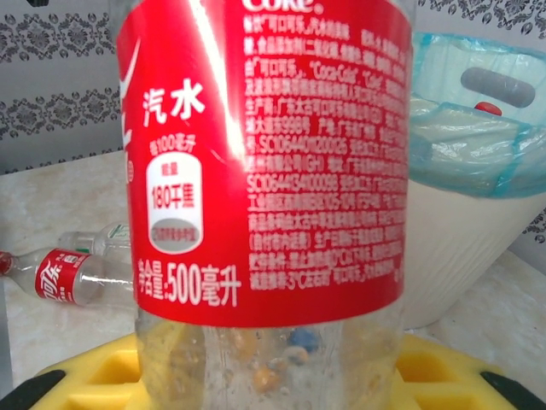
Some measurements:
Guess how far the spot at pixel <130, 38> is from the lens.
0.062 m
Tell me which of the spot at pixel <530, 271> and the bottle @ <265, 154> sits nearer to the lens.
the bottle @ <265, 154>
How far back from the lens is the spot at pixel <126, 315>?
0.412 m
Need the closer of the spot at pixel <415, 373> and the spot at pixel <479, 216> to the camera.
the spot at pixel <415, 373>
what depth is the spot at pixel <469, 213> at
0.287 m
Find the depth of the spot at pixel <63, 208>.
0.542 m
